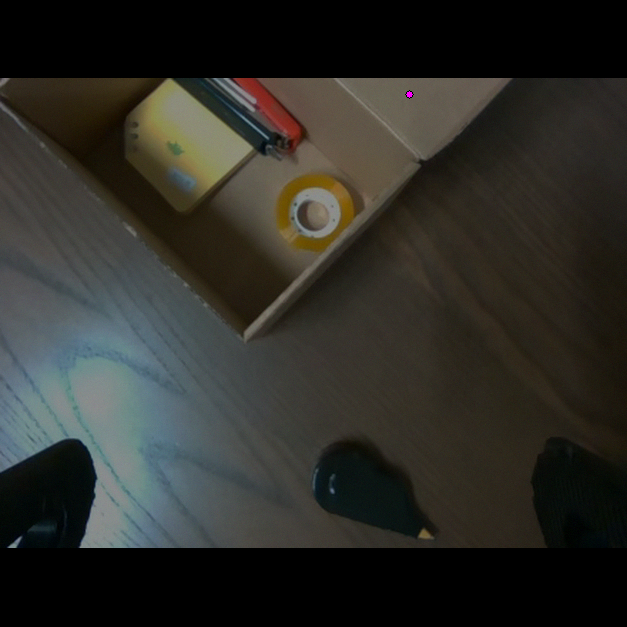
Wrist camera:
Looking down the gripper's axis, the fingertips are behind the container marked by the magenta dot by twenty centimetres.
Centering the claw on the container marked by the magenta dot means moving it five centimetres right and seven centimetres up.
